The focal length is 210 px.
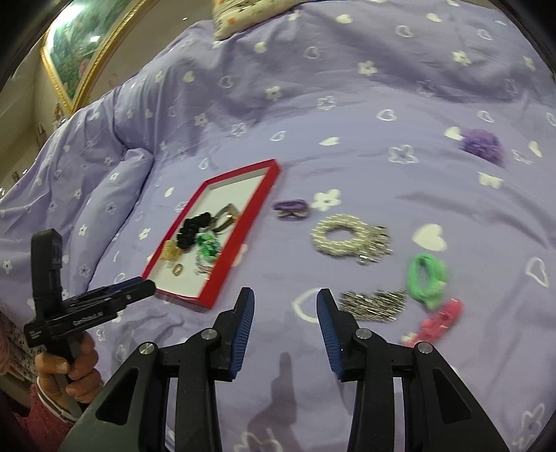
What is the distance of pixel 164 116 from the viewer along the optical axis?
0.567 metres

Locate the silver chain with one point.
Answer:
[374,305]

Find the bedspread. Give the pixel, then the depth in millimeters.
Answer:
(348, 87), 392 millimeters

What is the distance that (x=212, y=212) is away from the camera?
1.352ft

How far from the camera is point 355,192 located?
26.9 cm

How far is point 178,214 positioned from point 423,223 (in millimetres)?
491

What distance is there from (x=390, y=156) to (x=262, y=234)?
225 mm

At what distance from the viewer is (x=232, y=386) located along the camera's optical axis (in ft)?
0.511

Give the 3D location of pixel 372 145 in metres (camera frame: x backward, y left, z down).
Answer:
(-0.310, -0.150, -0.155)

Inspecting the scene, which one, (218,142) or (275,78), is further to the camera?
(218,142)

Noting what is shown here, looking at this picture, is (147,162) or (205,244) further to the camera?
(147,162)

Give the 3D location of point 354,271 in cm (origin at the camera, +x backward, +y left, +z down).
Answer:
(-20.3, -7.2, 3.2)

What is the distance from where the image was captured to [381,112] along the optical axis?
1.157ft

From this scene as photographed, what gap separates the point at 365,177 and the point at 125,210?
2.587ft

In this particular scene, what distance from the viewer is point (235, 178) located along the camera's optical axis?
1.465 ft

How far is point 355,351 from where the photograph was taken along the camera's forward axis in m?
0.070

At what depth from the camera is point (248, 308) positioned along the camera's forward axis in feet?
0.346

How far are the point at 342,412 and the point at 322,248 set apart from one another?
6.48 inches

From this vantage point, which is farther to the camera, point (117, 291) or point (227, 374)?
point (117, 291)
